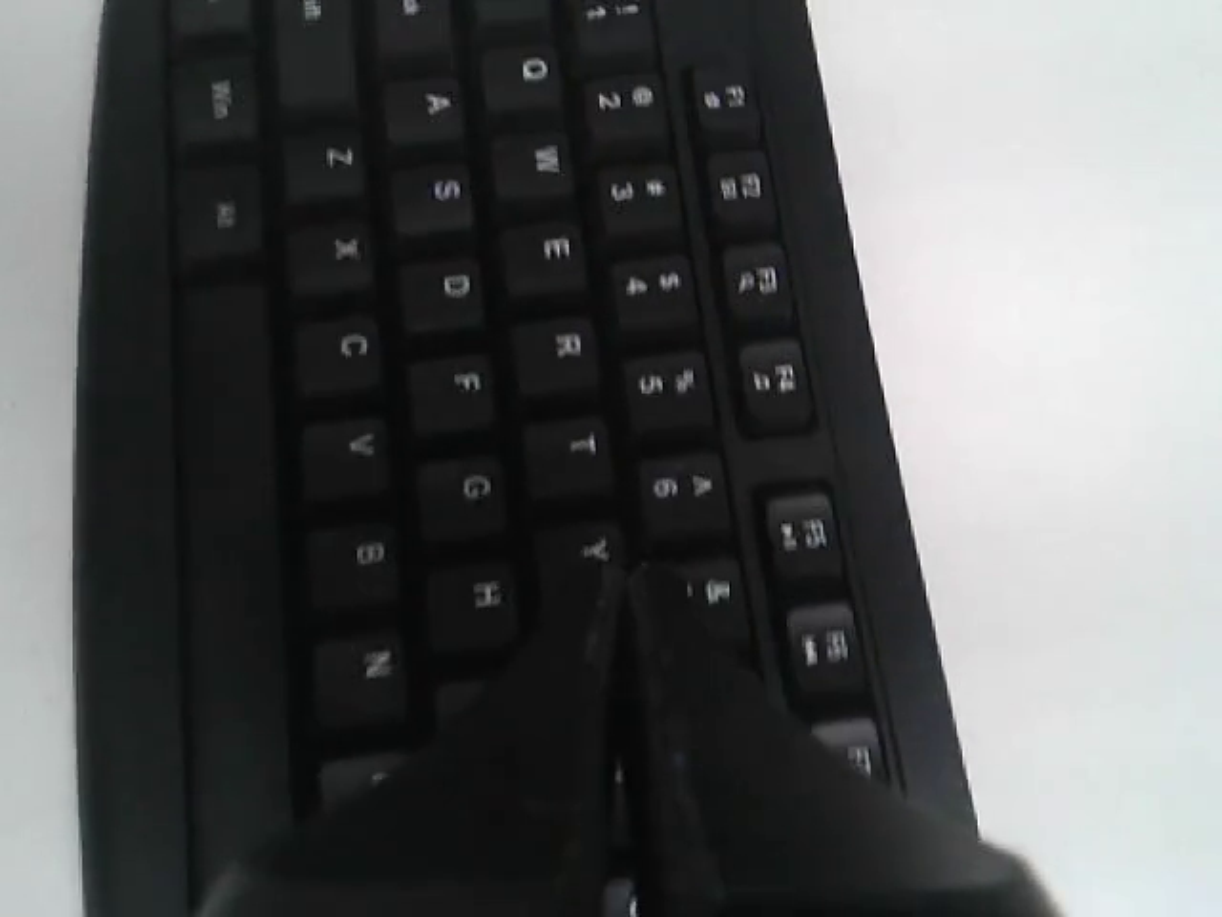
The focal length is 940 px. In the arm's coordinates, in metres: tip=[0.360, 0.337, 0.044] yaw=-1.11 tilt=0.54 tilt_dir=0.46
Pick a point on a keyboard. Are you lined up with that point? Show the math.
Keyboard: at (442, 287)
Spot straight below the gripper: (612, 664)
Gap right in the picture ~ -0.032 m
Gap up in the picture ~ 0.065 m
Picture right, in the arm's axes = (cos(yaw), sin(yaw)) = (cos(-1.11), sin(-1.11)) = (0.445, -0.896)
Picture up, in the arm's axes = (-sin(yaw), cos(yaw)) = (0.896, 0.445)
Move = gap right * picture right + gap up * picture up = -0.032 * (0.445, -0.896) + 0.065 * (0.896, 0.445) = (0.044, 0.058) m
Goal = tip + move = (0.360, 0.337) + (0.044, 0.058) = (0.404, 0.395) m
Length of the move = sqrt(0.044**2 + 0.058**2) = 0.073 m
Lined up (within 0.02 m)? 0.073 >= 0.02, so no
